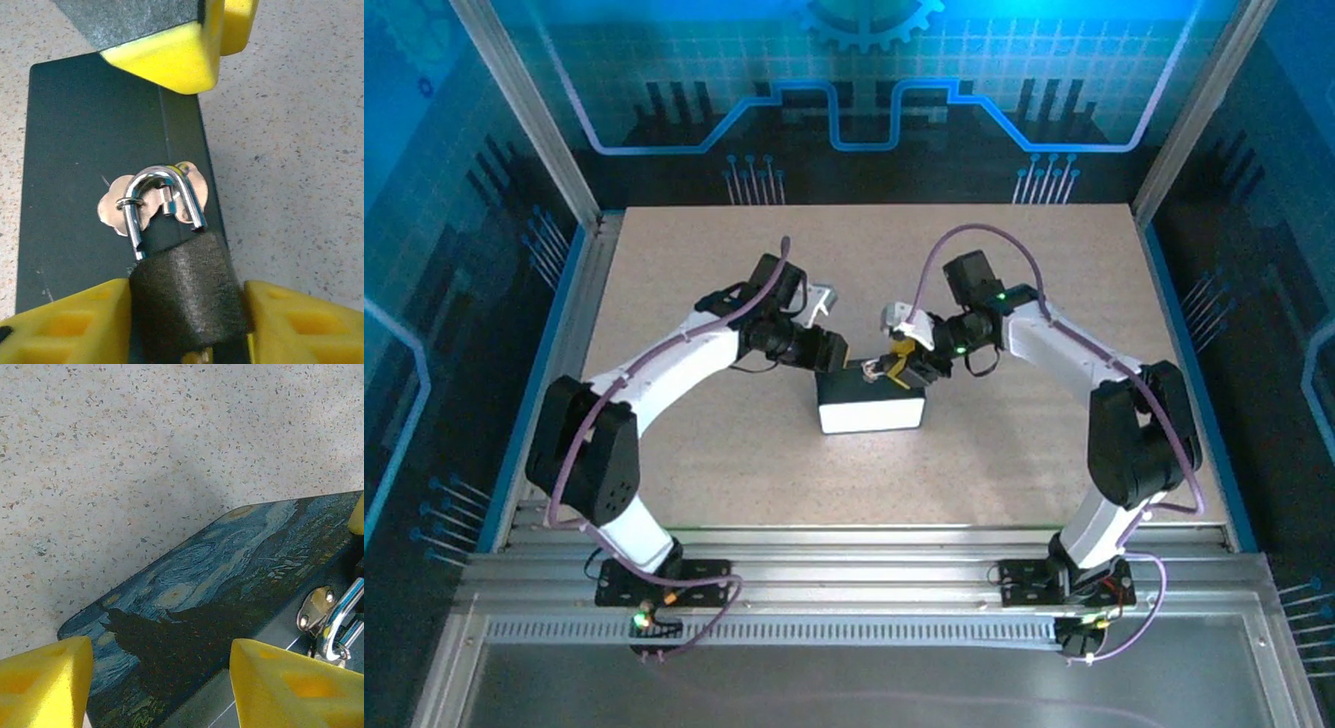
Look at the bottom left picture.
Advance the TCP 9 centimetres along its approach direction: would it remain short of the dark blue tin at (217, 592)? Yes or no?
no

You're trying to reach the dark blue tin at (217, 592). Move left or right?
right

